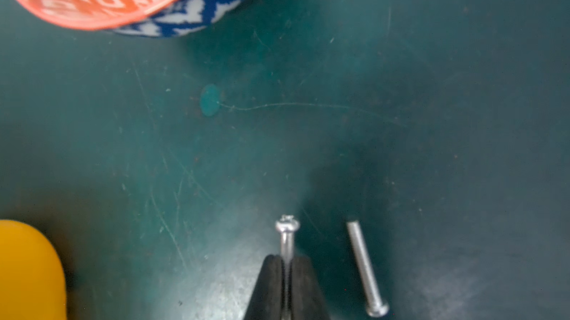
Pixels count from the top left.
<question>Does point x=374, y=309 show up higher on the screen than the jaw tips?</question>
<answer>No.</answer>
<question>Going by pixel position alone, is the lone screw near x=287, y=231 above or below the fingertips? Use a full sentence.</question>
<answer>In the 2D image, the lone screw near x=287, y=231 is above the fingertips.</answer>
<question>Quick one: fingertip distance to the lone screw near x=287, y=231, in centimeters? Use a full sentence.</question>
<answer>Measured at the fingertips, my distance to the lone screw near x=287, y=231 is 1.8 cm.</answer>
